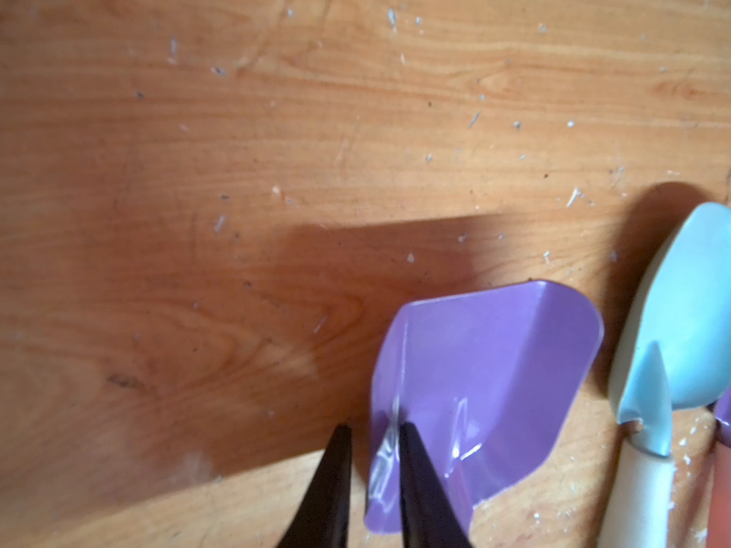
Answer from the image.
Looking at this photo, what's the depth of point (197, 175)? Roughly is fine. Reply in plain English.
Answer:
Approximately 7 centimeters.
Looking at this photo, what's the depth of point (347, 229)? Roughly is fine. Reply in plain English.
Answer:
Approximately 9 centimeters.
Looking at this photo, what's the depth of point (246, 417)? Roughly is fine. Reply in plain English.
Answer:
Approximately 9 centimeters.
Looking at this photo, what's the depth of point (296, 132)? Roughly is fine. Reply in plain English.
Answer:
Approximately 8 centimeters.
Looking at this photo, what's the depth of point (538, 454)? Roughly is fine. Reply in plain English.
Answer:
Approximately 12 centimeters.
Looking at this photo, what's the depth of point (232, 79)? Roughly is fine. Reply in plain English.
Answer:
Approximately 7 centimeters.
